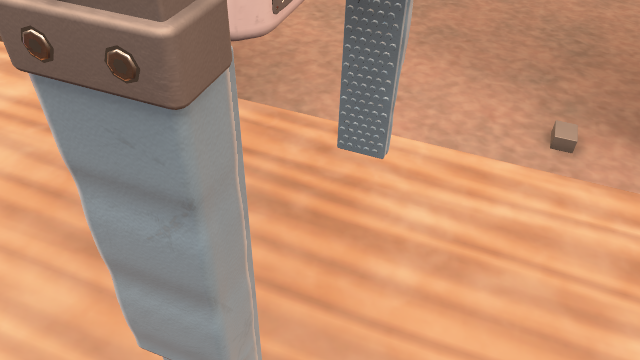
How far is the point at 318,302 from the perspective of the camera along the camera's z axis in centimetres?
28.4

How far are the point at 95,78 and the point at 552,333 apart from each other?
27.2cm

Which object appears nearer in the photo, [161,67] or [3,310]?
[161,67]

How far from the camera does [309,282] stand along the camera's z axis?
0.29 meters

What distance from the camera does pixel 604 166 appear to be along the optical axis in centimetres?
162.5

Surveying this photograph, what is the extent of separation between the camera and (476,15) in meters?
2.47

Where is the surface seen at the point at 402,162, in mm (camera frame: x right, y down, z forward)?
(60, -13, 377)

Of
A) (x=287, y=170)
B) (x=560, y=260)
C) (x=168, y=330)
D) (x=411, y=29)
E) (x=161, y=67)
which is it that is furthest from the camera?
(x=411, y=29)

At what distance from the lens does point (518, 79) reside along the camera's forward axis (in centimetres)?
202.2

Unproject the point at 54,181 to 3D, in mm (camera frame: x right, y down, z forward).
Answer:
(-181, 1, 353)

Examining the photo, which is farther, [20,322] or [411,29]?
[411,29]

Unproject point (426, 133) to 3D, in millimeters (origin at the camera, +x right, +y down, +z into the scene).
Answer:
(358, -156, 1737)

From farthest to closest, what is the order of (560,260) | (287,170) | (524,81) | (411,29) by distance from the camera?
(411,29) → (524,81) → (287,170) → (560,260)

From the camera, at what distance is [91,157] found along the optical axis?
0.08m

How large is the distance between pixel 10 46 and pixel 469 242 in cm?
29.0

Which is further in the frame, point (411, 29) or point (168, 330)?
point (411, 29)

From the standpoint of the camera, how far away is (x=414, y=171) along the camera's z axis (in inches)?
14.56

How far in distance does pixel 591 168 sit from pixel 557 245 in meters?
1.48

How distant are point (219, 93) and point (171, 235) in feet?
0.09

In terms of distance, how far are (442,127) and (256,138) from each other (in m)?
1.46

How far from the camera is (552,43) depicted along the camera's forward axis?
2.27 meters

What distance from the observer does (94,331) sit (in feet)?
0.88

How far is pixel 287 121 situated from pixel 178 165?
34.3cm
